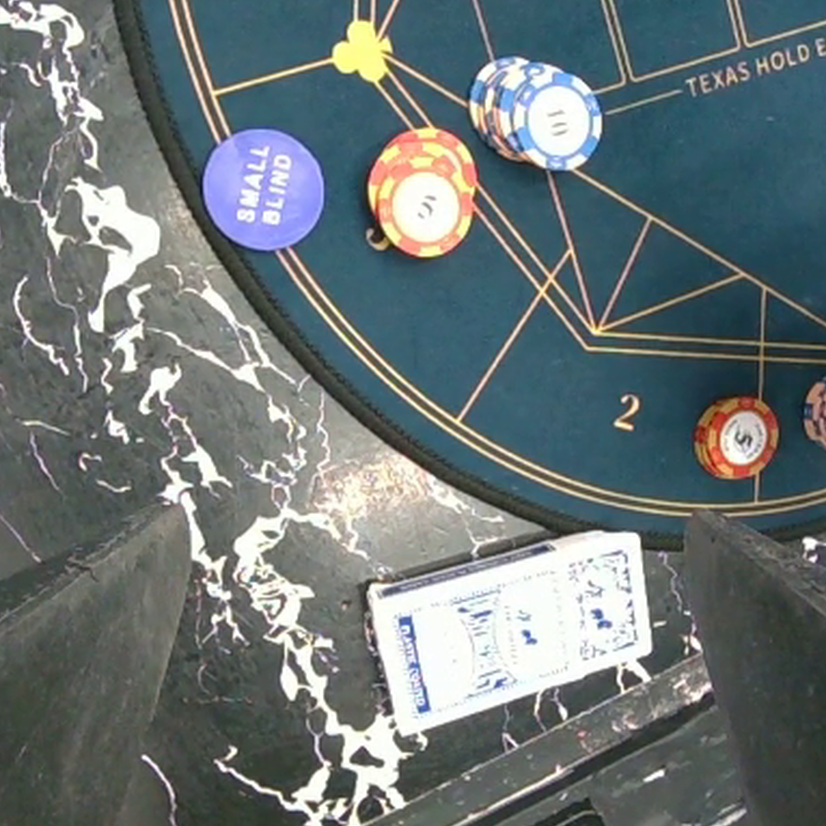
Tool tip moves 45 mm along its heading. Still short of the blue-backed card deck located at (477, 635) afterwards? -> yes
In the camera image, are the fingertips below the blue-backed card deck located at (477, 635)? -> no
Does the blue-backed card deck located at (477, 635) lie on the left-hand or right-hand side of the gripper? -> right
